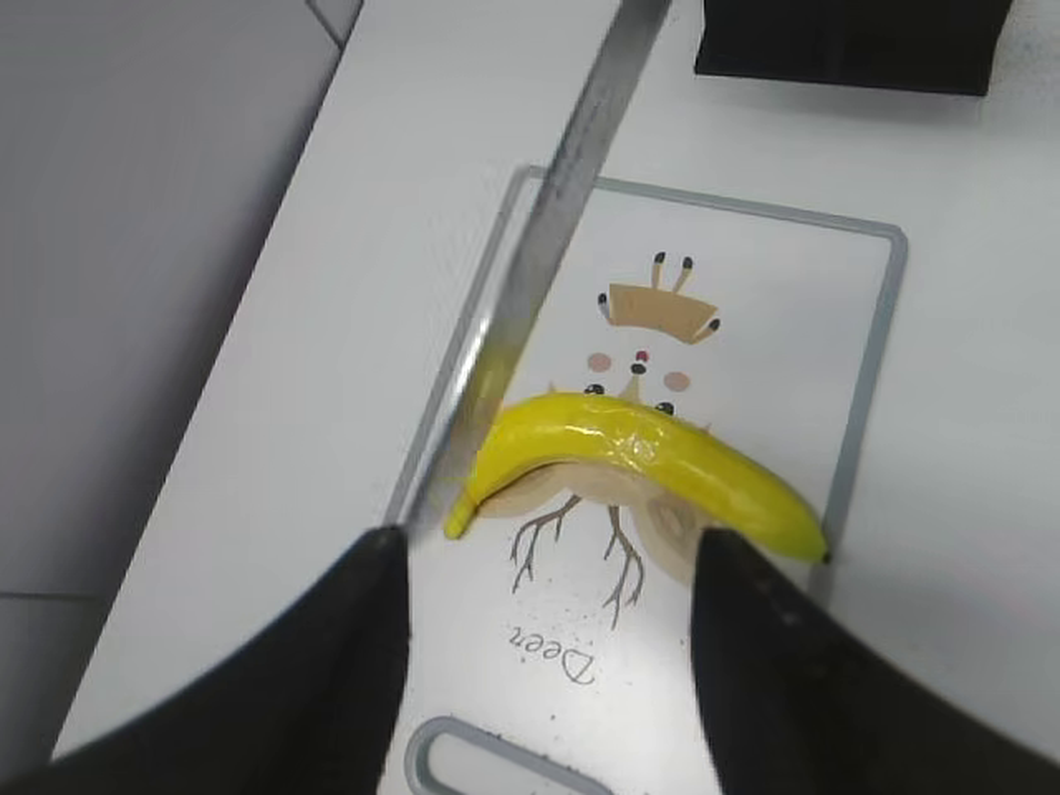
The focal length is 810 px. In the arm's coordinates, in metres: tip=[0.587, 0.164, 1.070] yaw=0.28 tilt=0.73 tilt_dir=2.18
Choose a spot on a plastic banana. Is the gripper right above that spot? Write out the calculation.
Plastic banana: pixel (550, 429)
Where the gripper would land: (706, 637)
Error right in the picture ≈ -0.064 m
Error up in the picture ≈ 0.090 m
Picture right, in the arm's axes = (cos(yaw), sin(yaw)) = (cos(0.28), sin(0.28)) = (0.961, 0.276)
Picture up, in the arm's axes = (-sin(yaw), cos(yaw)) = (-0.276, 0.961)
Move = error right × picture right + error up × picture up = -0.064 × (0.961, 0.276) + 0.090 × (-0.276, 0.961) = (-0.086, 0.069) m
Target = tip + move = (0.587, 0.164) + (-0.086, 0.069) = (0.501, 0.233) m
Length of the move = √((-0.086)² + 0.069²) = 0.110 m
Lined up (within 0.02 m)? 0.110 ≥ 0.02, so no
